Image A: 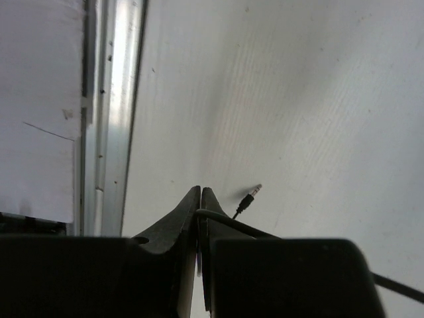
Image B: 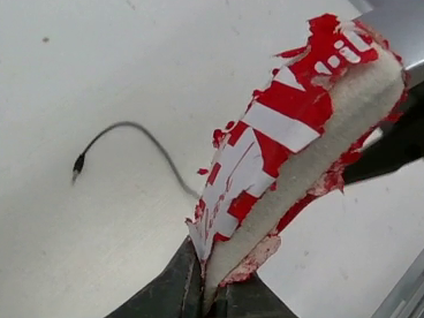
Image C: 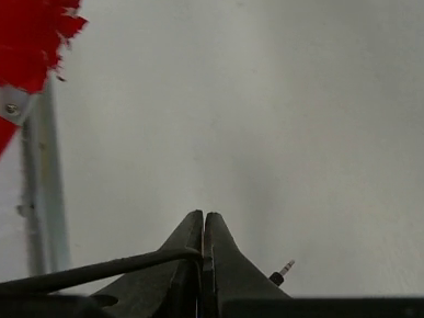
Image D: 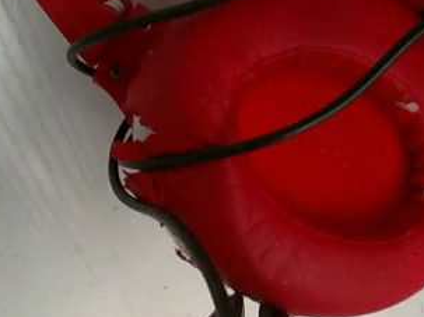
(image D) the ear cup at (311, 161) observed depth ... 12 centimetres
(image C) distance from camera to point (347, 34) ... 34 centimetres
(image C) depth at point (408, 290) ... 28 centimetres
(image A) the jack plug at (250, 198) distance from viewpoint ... 25 centimetres
